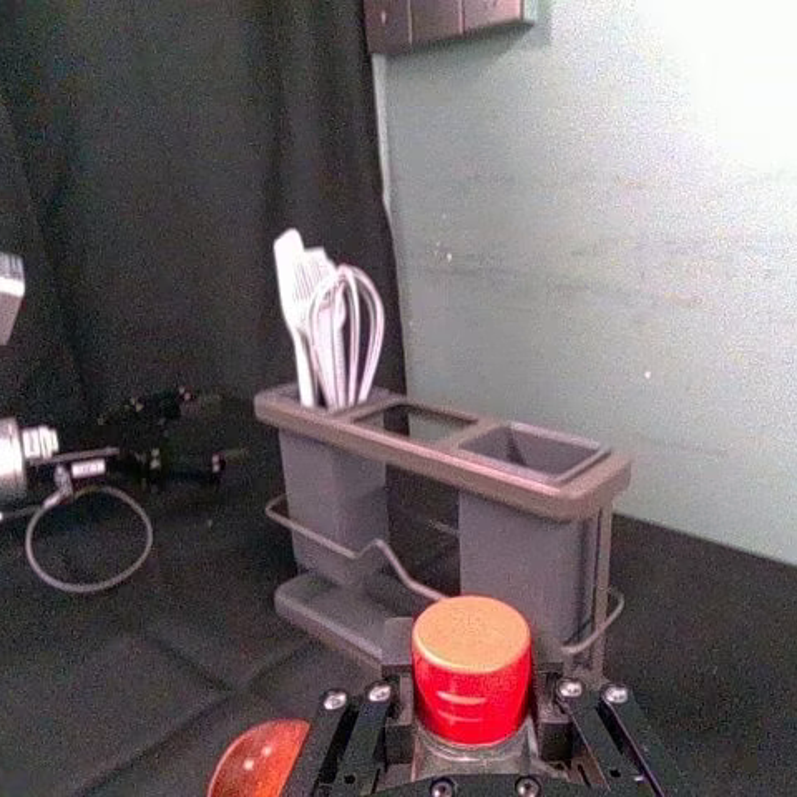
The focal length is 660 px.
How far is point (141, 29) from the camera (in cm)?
81.3
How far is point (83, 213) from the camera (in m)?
0.830
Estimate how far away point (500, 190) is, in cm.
91.2
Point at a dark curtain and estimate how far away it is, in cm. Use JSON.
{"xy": [145, 198], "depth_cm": 86.9}
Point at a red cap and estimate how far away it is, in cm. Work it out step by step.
Location: (472, 668)
Edge pixels: (473, 596), (473, 746)
Span in pixels = 746 - 596 = 150 px
Physical span ≈ 2.7 cm
Depth = focal length · physical span / span in pixels = 660 · 2.7 / 150 = 11.9 cm
